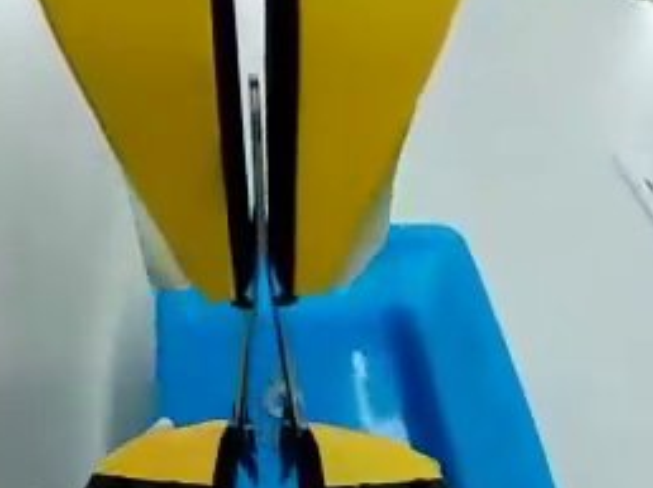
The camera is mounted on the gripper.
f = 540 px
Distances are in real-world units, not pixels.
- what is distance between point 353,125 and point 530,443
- 147 millimetres
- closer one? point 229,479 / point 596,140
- Point 229,479
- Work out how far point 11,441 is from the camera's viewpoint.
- 174 millimetres
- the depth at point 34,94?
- 312 millimetres
